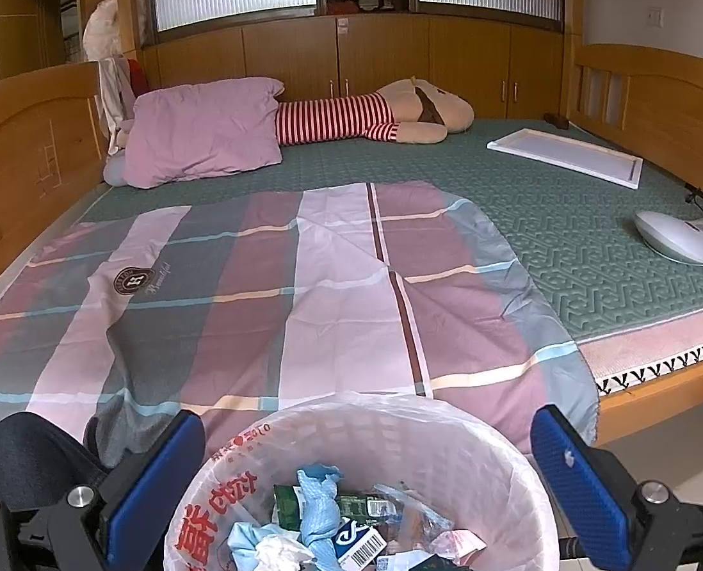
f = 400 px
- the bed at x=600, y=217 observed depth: 71.9 centimeters
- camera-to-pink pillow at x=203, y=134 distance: 106.5 centimeters
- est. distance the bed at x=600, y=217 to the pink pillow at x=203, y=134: 108.2 centimeters
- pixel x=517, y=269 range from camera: 55.9 centimeters
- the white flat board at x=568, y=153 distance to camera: 110.9 centimeters
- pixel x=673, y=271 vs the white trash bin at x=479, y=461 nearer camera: The white trash bin at x=479, y=461
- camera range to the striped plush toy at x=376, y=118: 123.8 centimeters
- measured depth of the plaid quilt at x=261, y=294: 55.8 centimeters
